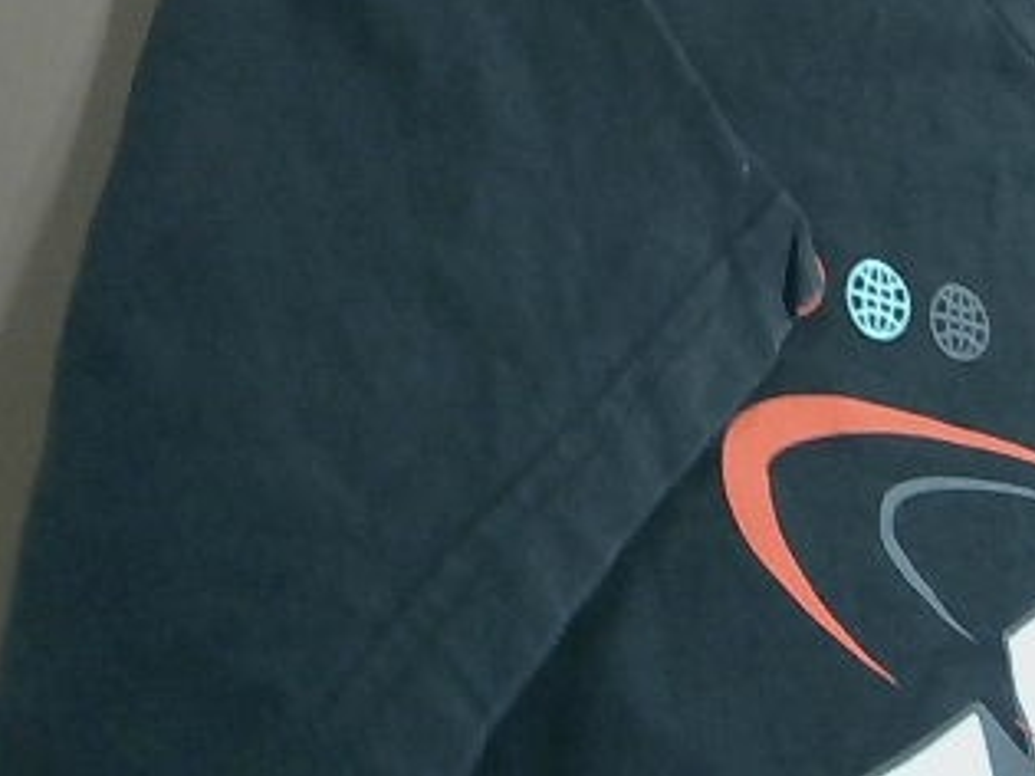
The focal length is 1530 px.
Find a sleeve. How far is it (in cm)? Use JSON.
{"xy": [438, 254], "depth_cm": 27.8}
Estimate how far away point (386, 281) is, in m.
0.270
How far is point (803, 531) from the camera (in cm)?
31.1
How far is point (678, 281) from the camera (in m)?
0.305
